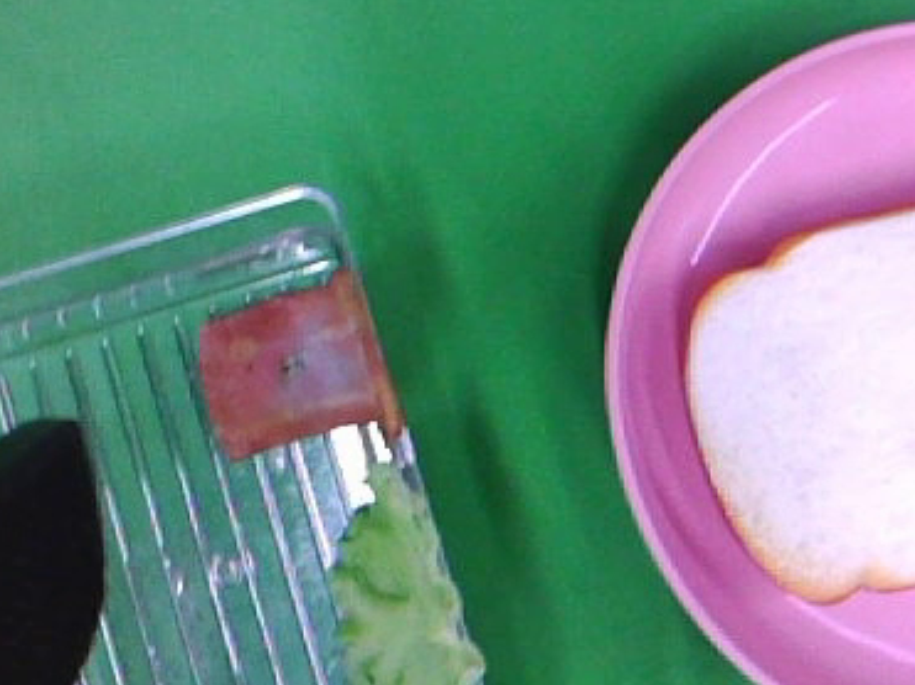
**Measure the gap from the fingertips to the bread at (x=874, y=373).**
9.3 inches

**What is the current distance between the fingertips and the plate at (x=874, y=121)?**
10.6 inches

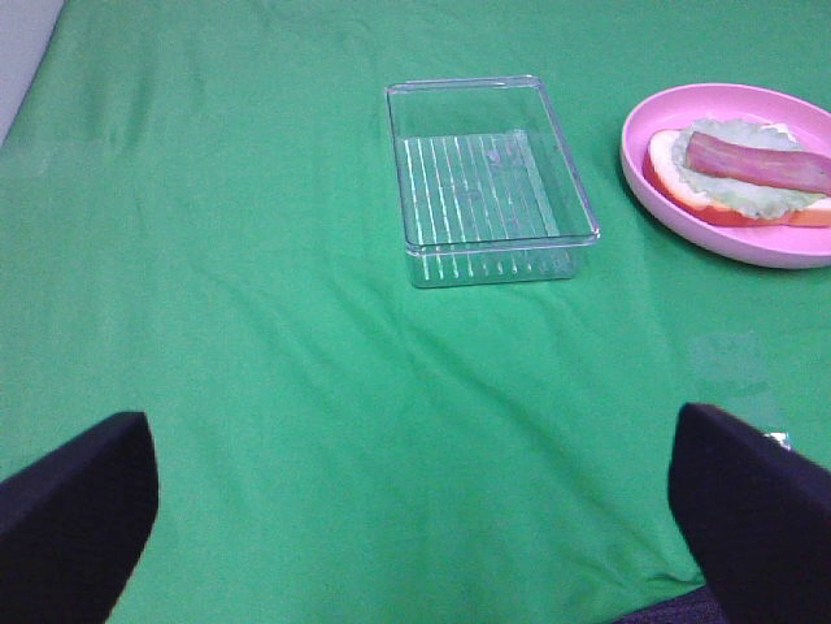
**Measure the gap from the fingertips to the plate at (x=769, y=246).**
16.6 inches

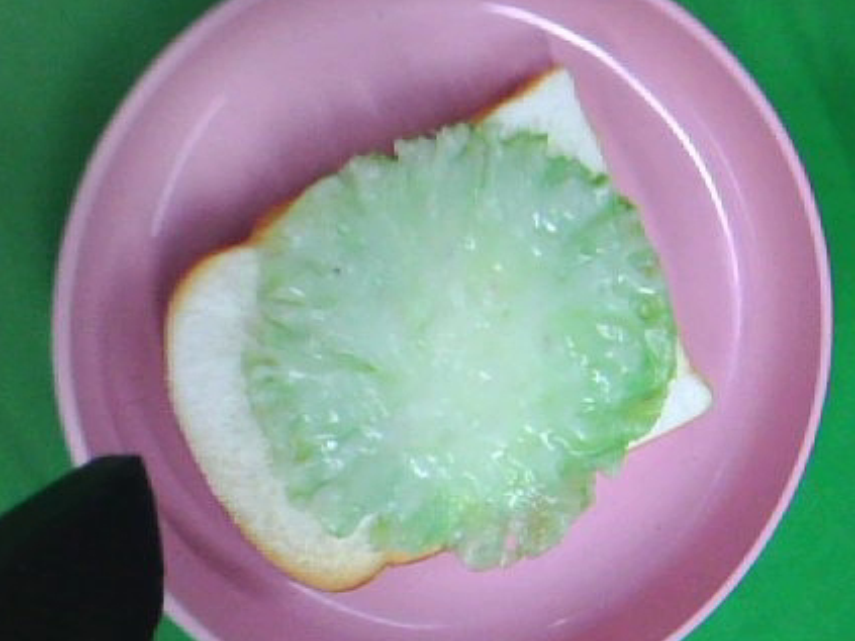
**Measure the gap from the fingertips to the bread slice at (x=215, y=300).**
6.2 inches

